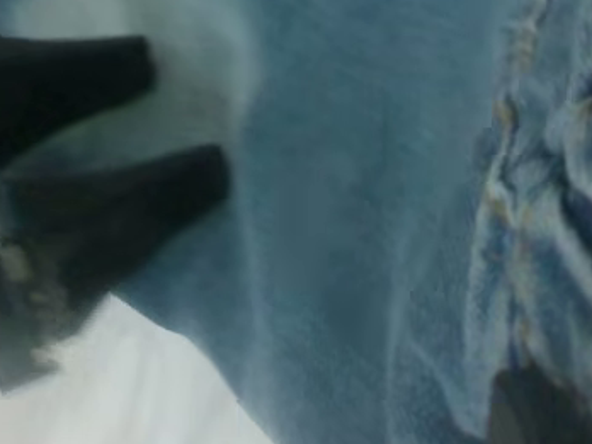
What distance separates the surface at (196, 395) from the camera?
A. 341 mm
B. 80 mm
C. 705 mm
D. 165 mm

A

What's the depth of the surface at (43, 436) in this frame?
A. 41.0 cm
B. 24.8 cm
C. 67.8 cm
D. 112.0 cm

A

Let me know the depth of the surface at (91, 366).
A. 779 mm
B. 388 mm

B

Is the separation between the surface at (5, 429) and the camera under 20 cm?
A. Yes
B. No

B

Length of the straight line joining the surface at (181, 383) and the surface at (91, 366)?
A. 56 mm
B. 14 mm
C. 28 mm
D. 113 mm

A

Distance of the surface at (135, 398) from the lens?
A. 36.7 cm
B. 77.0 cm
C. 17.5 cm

A

